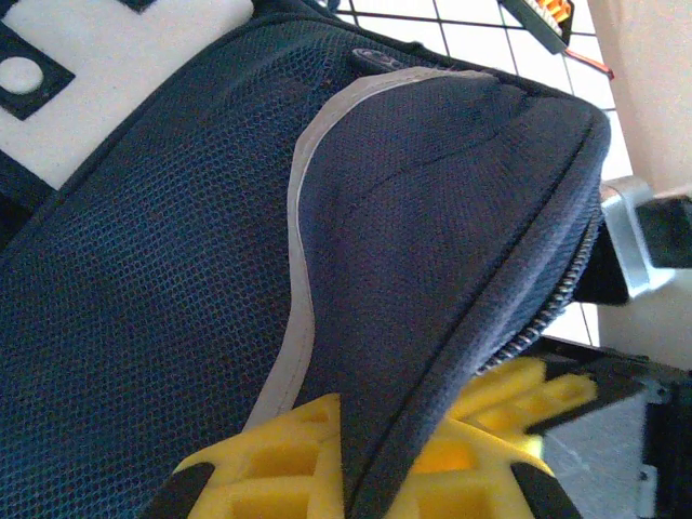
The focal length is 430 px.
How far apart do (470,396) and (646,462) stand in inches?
2.01

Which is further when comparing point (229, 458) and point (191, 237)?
point (191, 237)

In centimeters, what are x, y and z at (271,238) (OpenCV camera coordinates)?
(-2.2, -0.7, 13.3)

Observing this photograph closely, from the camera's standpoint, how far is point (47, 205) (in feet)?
0.460

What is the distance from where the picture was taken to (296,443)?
71 mm

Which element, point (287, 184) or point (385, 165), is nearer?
point (385, 165)

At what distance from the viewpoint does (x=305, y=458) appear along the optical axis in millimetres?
70

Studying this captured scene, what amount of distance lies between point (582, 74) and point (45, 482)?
627 millimetres

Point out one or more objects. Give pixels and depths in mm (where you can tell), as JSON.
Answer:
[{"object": "student bag", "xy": [195, 270], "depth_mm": 134}, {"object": "metal-toothed zipper", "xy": [541, 314]}]

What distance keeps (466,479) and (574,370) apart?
103 millimetres

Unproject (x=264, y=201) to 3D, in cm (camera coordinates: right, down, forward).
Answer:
(-2.5, -1.9, 13.6)

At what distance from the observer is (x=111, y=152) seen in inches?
5.94

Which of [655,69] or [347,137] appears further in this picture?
[655,69]

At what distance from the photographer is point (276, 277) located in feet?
0.426

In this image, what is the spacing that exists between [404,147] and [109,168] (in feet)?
0.349

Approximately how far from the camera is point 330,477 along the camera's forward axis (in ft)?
0.200

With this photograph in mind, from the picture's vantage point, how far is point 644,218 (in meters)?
0.138

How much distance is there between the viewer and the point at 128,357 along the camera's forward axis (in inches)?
5.06
